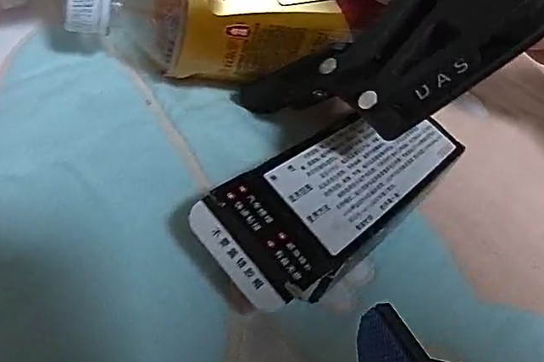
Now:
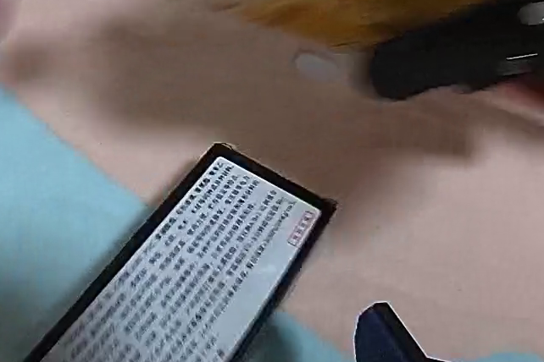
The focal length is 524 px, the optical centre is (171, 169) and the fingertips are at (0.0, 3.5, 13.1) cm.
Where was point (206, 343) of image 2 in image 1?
[388, 186]
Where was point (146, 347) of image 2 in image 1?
[353, 175]
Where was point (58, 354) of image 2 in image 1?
[300, 160]
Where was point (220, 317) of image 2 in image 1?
[397, 176]
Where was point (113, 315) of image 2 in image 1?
[335, 151]
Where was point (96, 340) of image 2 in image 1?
[324, 160]
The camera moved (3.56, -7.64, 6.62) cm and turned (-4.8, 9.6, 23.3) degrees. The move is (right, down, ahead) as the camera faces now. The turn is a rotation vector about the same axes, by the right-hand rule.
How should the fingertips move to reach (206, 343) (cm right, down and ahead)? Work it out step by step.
In image 1: (388, 186)
Lens distortion: large, but it has little effect on this depth
Corrected for the turn = (388, 186) rotated by (4.8, -9.6, -23.3) degrees = (275, 77)
Shift in y = 77 - 343 = -266 px
Pixels from centre = 77 - 169 = -92 px
Depth = (focal length · move down - pixels from centre · move ahead) / shift = (524 · (-7.64) - (-92) · 6.62) / (-266) = (-4003.36 - (-609.04)) / (-266) = -3394.32 / (-266) = 12.8 cm
Right of the camera ≈ 0.9 cm
Down from the camera ≈ 4.4 cm
Offset = (right, down, depth) - fingertips = (0.9, 4.4, 12.8) - (0.0, 3.5, 13.1) = (0.9, 0.9, -0.3) cm
Between the fingers? yes
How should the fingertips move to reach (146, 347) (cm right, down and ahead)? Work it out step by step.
In image 1: (353, 175)
Lens distortion: small
Corrected for the turn = (353, 175) rotated by (4.8, -9.6, -23.3) degrees = (242, 80)
Shift in y = 80 - 347 = -267 px
Pixels from centre = 80 - 169 = -89 px
Depth = (focal length · move down - pixels from centre · move ahead) / shift = (524 · (-7.64) - (-89) · 6.62) / (-267) = (-4003.36 - (-589.18)) / (-267) = -3414.18 / (-267) = 12.8 cm
Right of the camera ≈ -0.6 cm
Down from the camera ≈ 4.5 cm
Offset = (right, down, depth) - fingertips = (-0.6, 4.5, 12.8) - (0.0, 3.5, 13.1) = (-0.6, 1.0, -0.3) cm
Between the fingers? yes
